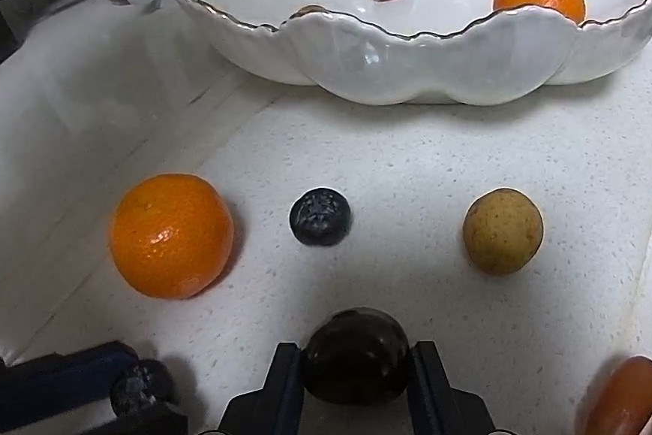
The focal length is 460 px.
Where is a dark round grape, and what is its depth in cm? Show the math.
Position in the image: (358, 356)
Edges: (302, 356), (410, 356)
Apparent size = 410 - 302 = 108 px
True size ≈ 2.8 cm
Depth = focal length × true size / apparent size = 460 × 2.8 / 108 = 11.9 cm
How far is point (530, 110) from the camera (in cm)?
19.8
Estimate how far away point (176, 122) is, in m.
0.236
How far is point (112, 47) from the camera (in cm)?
33.7
